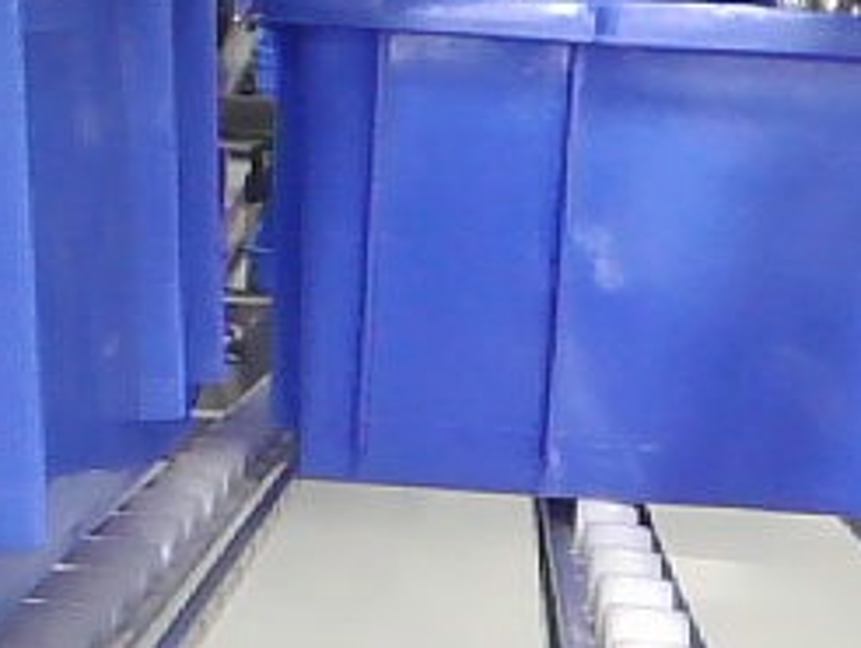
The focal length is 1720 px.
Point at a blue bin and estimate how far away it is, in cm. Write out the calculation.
Location: (768, 257)
Opposite edges: (746, 503), (778, 10)
Span in the image = √((778 - 746)² + (503 - 10)²) = 494 px
Real span ≈ 17.0 cm
Distance from the camera = focal length · real span / span in the image = 1720 · 17.0 / 494 = 59.2 cm
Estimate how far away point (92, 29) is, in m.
0.513
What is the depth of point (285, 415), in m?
0.614
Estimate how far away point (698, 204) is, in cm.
60.6
